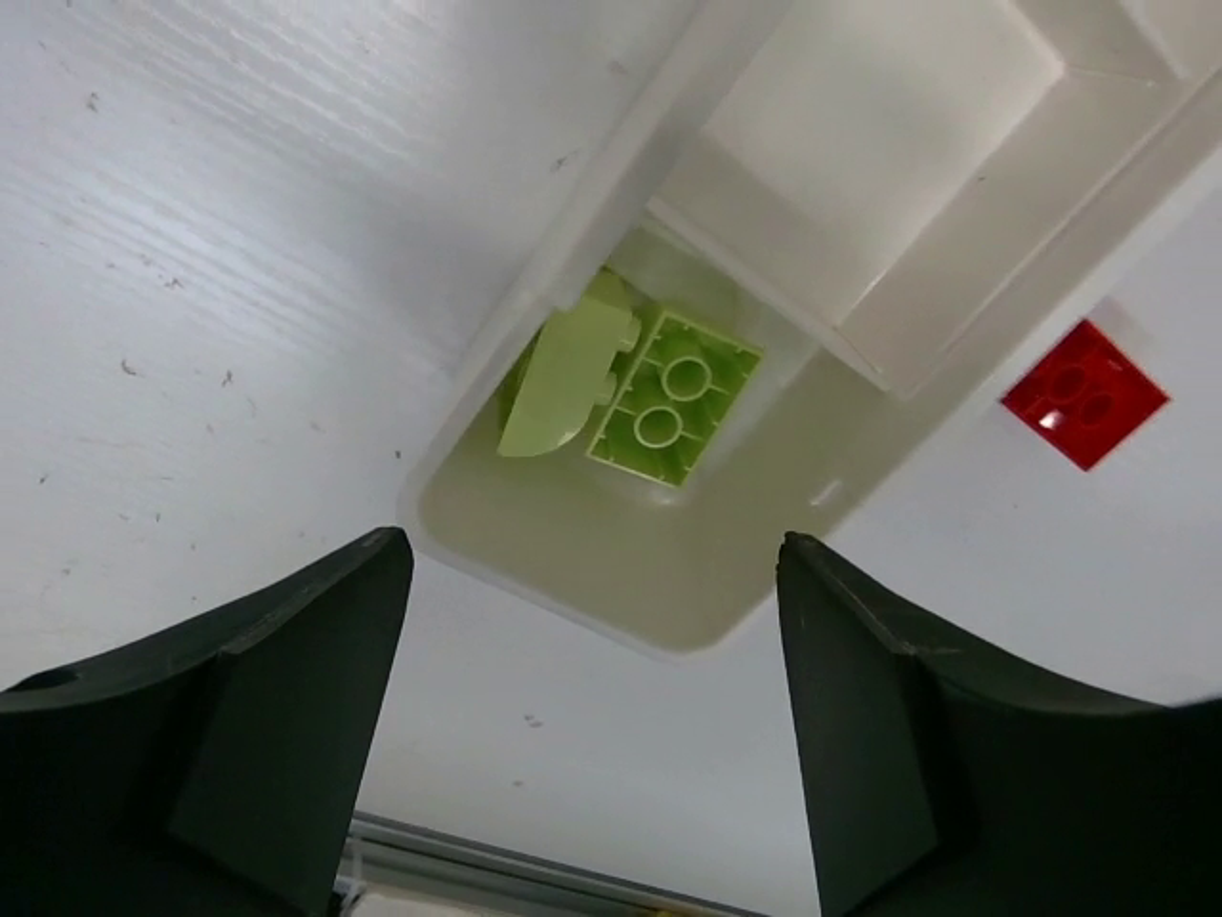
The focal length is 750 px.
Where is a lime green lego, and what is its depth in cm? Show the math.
Position in the image: (684, 373)
Endpoints: (632, 470), (704, 327)
Span in pixels = sqrt((704 - 632)^2 + (470 - 327)^2) = 160 px
Real span ≈ 4.4 cm
Depth = focal length * real span / span in pixels = 750 * 4.4 / 160 = 20.6 cm
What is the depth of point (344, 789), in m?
0.118
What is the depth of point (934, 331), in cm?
18.6
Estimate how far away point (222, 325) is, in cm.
20.3
